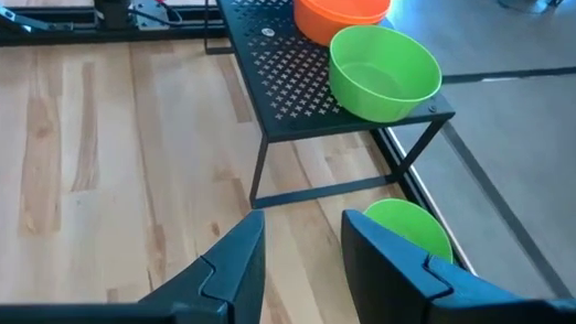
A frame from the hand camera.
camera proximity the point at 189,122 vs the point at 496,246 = point at 189,122
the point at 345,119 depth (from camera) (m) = 0.38
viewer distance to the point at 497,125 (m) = 2.05
